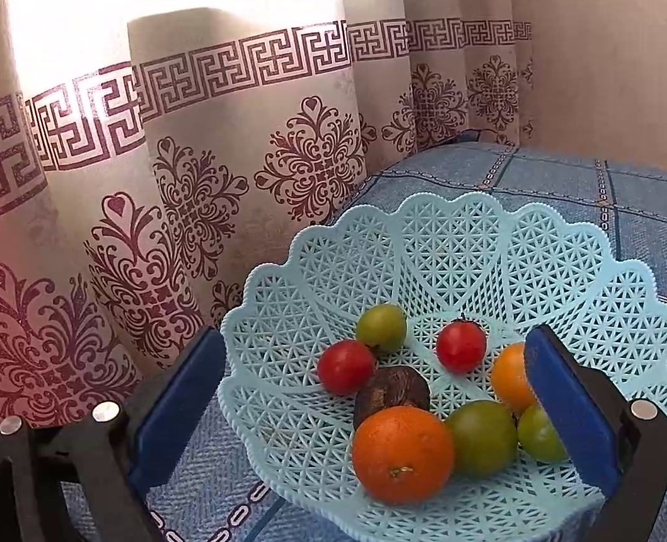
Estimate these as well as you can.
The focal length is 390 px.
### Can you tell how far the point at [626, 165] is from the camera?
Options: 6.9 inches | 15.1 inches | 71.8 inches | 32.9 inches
15.1 inches

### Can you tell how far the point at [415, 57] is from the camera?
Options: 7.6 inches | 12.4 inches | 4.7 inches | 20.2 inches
20.2 inches

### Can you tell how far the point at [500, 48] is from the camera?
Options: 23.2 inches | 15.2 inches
23.2 inches

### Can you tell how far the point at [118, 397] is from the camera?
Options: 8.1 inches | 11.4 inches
8.1 inches

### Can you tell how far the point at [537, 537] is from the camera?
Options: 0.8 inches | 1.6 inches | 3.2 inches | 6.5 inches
3.2 inches

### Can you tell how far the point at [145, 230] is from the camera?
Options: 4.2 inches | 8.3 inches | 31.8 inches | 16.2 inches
8.3 inches

